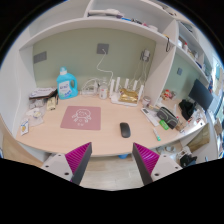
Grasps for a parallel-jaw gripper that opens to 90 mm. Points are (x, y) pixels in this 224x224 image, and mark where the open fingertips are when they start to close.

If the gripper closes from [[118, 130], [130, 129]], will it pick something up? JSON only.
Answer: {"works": true}

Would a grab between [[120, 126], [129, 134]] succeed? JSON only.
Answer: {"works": false, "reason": "too_narrow"}

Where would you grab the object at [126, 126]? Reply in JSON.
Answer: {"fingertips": [[118, 133], [131, 131]]}

